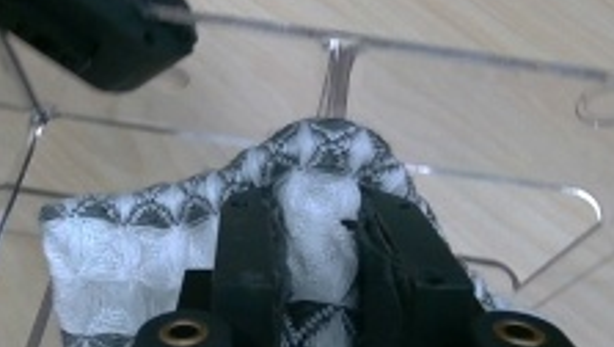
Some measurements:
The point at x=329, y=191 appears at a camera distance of 3.5 inches.
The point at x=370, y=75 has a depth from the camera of 11.9 inches.
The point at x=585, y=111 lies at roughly 12.1 inches from the camera.
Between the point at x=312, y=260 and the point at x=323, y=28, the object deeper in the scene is the point at x=323, y=28.
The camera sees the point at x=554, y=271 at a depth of 10.4 inches.
